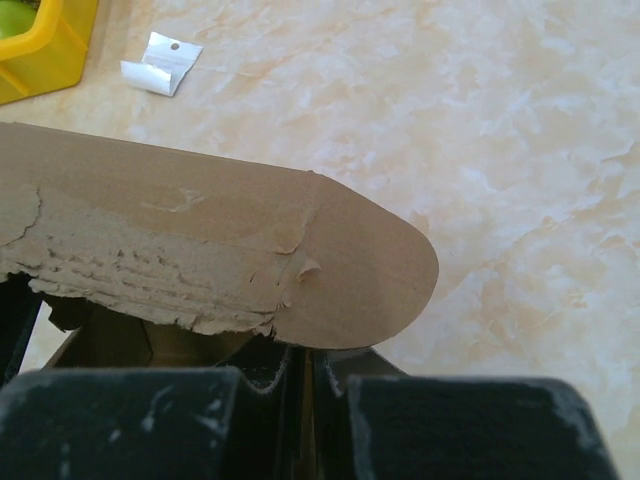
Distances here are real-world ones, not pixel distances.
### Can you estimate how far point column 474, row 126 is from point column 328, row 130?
4.2 in

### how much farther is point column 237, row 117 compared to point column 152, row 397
11.7 in

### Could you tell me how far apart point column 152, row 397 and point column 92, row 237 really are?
3.0 in

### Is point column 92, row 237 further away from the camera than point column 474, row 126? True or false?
false

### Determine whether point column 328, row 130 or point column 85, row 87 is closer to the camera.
point column 328, row 130

